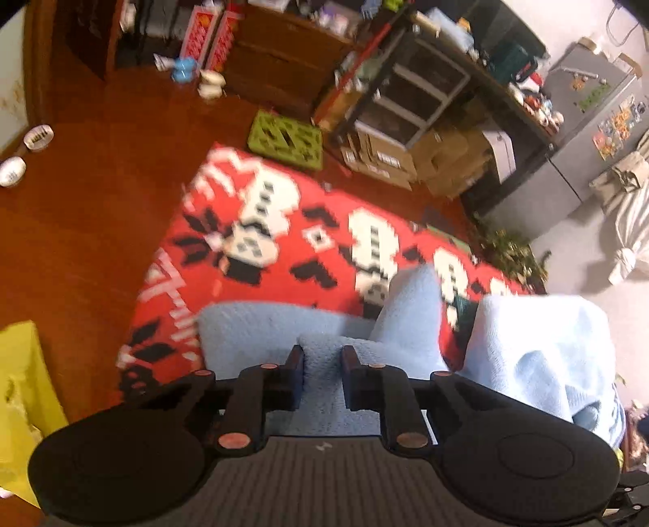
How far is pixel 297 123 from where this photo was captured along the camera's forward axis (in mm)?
1212

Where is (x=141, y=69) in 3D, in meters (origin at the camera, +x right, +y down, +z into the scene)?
(-0.969, -1.126, 1.067)

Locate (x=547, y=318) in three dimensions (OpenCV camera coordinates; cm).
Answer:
(36.4, 5.8, 39.7)

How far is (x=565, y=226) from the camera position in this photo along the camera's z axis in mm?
1573

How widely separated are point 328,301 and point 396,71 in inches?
61.38

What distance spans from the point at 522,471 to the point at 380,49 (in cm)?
142.5

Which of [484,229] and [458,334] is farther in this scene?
[484,229]

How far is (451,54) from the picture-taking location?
915mm

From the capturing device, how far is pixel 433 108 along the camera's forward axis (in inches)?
57.02

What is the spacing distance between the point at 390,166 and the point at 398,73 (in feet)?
1.751

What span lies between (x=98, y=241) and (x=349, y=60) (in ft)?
4.030

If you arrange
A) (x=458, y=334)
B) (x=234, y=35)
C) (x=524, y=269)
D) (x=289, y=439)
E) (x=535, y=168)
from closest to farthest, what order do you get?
(x=289, y=439), (x=458, y=334), (x=234, y=35), (x=535, y=168), (x=524, y=269)

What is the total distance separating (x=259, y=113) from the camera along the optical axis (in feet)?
3.730

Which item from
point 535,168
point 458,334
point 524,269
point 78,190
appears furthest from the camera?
point 524,269

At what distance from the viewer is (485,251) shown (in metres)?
1.565

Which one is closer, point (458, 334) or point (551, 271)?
point (458, 334)

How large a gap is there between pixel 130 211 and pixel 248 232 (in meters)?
0.711

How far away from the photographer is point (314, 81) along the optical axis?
47.13 inches

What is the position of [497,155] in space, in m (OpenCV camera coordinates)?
(0.903, -0.670, 1.306)

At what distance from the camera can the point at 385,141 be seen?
5.117 feet

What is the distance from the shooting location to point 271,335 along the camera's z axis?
0.197 meters

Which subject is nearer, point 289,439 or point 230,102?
point 289,439

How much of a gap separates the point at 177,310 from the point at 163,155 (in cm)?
95.1
